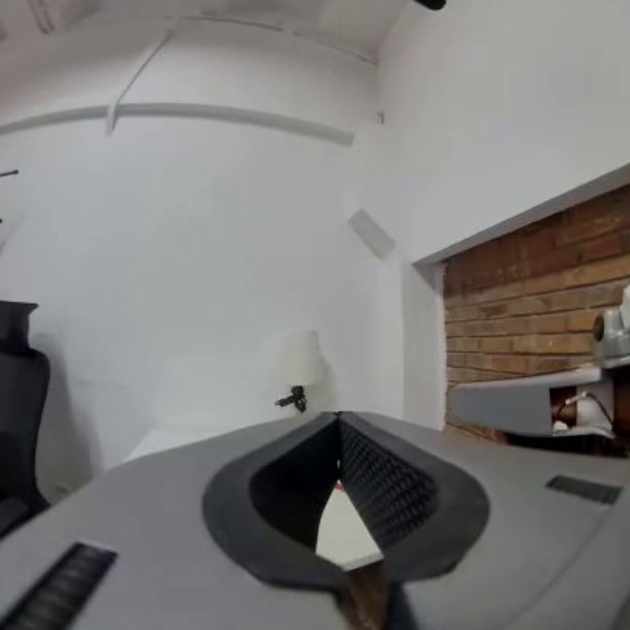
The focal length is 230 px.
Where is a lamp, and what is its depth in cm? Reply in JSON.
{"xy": [302, 365], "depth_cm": 73.0}
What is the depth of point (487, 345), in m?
0.745
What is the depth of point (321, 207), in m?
1.064
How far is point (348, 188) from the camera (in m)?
1.116
